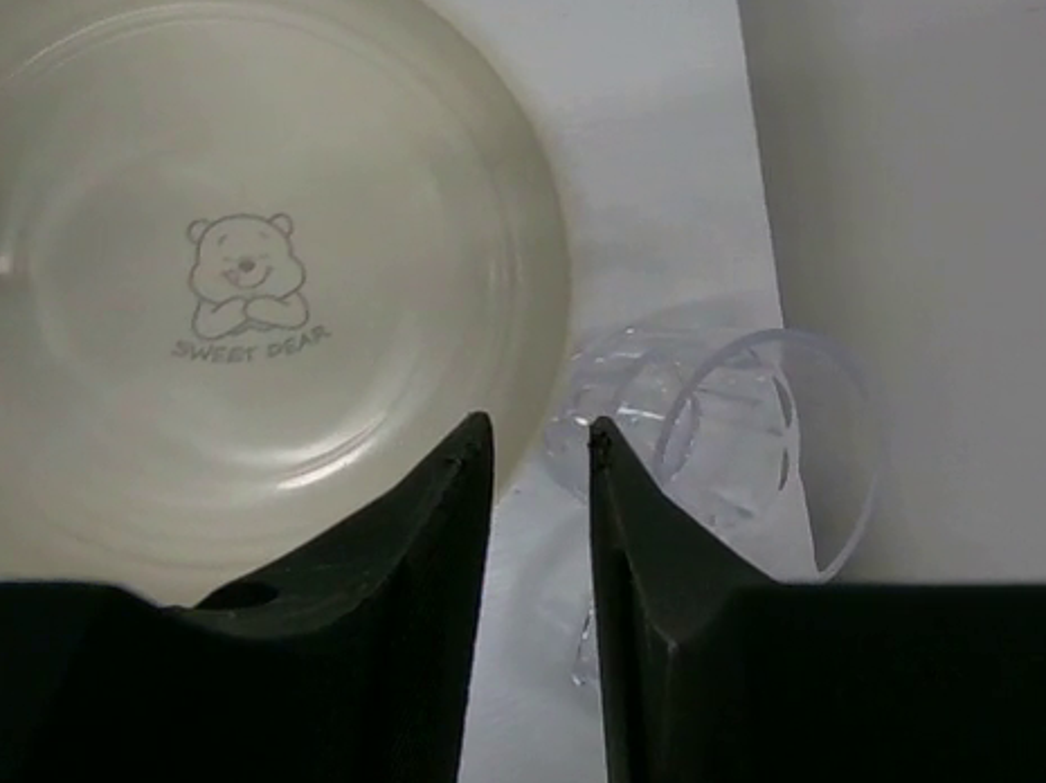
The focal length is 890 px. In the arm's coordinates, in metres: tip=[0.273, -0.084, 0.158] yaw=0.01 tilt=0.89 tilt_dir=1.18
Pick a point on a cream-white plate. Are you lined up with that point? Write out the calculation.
Cream-white plate: at (201, 228)
Going straight down, the gripper lands at: (358, 353)
Gap right in the picture ≈ -0.046 m
Gap up in the picture ≈ 0.039 m
Picture right, in the arm's axes = (cos(yaw), sin(yaw)) = (cos(0.01), sin(0.01)) = (1.000, 0.010)
Picture up, in the arm's axes = (-sin(yaw), cos(yaw)) = (-0.010, 1.000)
Move = gap right * picture right + gap up * picture up = -0.046 * (1.000, 0.010) + 0.039 * (-0.010, 1.000) = (-0.046, 0.039) m
Goal = tip + move = (0.273, -0.084) + (-0.046, 0.039) = (0.227, -0.045) m
Distance to move = sqrt((-0.046)^2 + 0.039^2) = 0.060 m
Lined up (within 0.02 m)? 0.060 >= 0.02, so no
